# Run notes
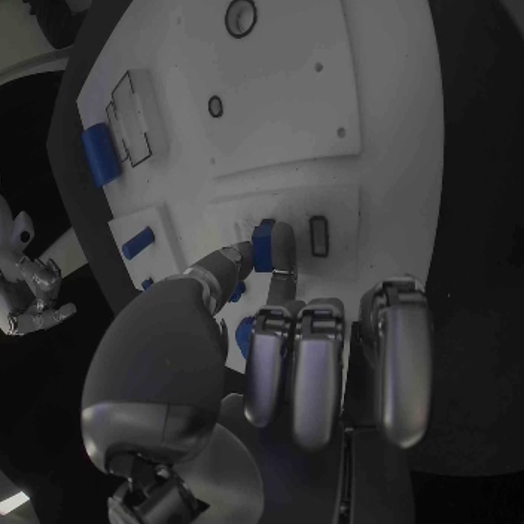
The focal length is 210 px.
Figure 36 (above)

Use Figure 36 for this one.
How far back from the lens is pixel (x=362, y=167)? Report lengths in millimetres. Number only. 109
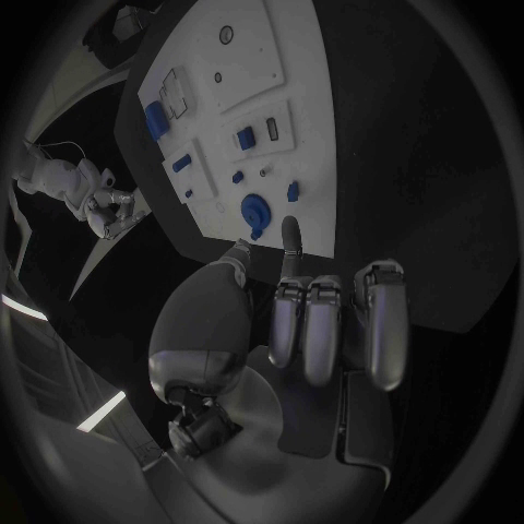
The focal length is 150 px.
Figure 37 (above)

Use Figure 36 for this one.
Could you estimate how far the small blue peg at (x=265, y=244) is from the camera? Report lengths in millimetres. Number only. 132
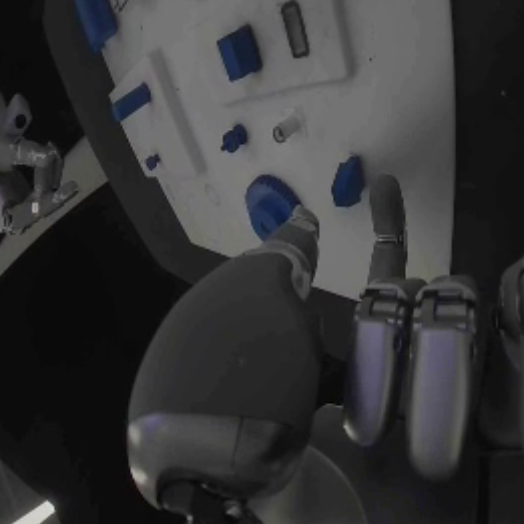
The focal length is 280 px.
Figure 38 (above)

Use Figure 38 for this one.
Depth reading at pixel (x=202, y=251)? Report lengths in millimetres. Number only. 451
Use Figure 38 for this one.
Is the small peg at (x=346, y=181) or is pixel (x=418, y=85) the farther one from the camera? small peg at (x=346, y=181)
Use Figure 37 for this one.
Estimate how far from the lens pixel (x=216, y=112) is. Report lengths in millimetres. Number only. 179
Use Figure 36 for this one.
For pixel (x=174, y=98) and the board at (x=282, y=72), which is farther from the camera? pixel (x=174, y=98)
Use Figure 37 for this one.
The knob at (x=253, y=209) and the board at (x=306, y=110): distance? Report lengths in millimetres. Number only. 153
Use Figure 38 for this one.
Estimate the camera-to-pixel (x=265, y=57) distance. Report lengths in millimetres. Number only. 144
